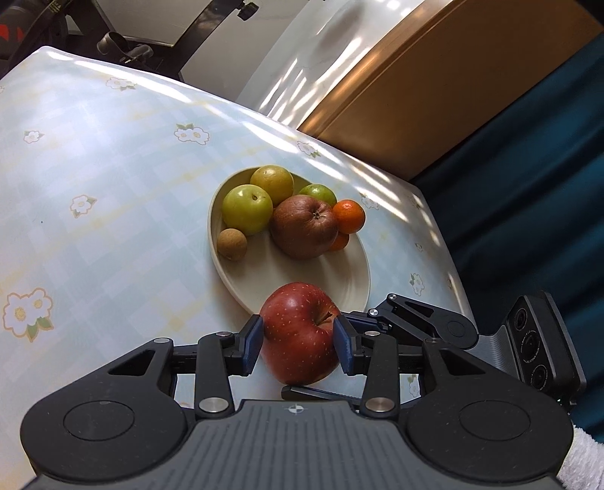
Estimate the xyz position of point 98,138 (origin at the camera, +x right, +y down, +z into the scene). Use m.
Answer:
(-0.207, -0.122, 0.222)

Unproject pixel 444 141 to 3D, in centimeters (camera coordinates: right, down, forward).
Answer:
(34.9, -27.0, 56.8)

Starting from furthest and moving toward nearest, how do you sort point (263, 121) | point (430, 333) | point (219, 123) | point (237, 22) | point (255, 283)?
point (237, 22)
point (263, 121)
point (219, 123)
point (255, 283)
point (430, 333)

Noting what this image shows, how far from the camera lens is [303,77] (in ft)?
1.992

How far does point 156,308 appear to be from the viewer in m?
0.198

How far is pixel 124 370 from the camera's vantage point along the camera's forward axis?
0.233 feet

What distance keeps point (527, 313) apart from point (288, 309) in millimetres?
177

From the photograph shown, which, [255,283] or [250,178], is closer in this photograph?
[255,283]

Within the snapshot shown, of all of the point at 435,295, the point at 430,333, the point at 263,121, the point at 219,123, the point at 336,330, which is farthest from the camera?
the point at 435,295

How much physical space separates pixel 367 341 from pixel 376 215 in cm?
39.3

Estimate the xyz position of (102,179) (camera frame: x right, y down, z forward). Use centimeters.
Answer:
(-18.1, -7.0, 21.0)

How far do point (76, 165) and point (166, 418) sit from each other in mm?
260

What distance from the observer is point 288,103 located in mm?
642

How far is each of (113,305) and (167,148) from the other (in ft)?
0.599

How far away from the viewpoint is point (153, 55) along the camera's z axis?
20.24 inches

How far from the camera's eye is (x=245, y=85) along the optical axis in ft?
3.161

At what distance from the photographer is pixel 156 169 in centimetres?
25.2

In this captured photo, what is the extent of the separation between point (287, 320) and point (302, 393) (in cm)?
4.7

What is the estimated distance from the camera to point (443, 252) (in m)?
0.598

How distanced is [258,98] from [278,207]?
2.383ft

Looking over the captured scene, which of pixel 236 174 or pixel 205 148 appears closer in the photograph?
pixel 236 174

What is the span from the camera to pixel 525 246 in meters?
0.516

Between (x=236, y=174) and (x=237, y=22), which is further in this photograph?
(x=237, y=22)
